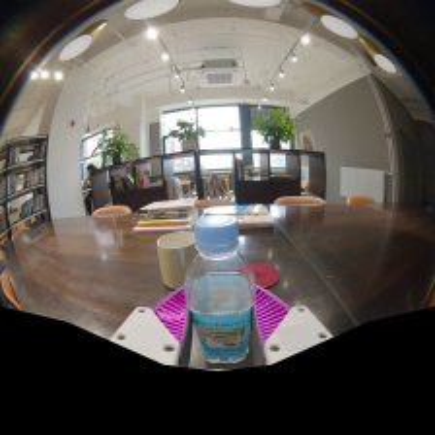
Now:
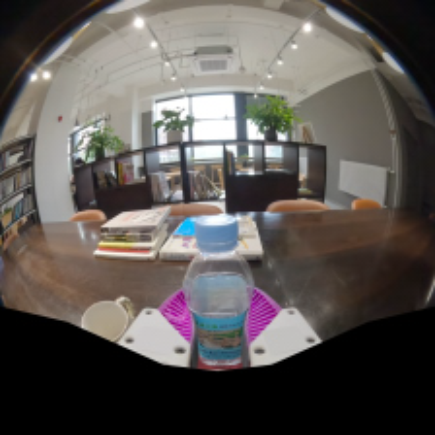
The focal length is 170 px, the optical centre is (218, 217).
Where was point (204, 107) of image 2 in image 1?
[210, 119]
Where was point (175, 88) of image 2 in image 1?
[183, 100]
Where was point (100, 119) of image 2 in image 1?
[109, 128]
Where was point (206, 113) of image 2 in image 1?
[212, 125]
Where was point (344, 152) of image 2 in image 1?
[344, 159]
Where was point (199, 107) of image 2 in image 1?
[205, 119]
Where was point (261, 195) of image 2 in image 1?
[267, 198]
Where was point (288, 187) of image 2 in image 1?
[292, 190]
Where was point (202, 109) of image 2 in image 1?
[208, 121]
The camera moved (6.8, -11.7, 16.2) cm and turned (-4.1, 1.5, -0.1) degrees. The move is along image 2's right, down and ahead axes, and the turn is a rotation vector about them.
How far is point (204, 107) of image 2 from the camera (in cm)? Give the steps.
Match in image 1: (210, 119)
Lens distortion: too large to triangulate
Estimated depth ≈ 511.4 cm
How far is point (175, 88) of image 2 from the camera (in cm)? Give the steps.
Match in image 1: (183, 100)
Lens distortion: too large to triangulate
Estimated depth ≈ 456.8 cm
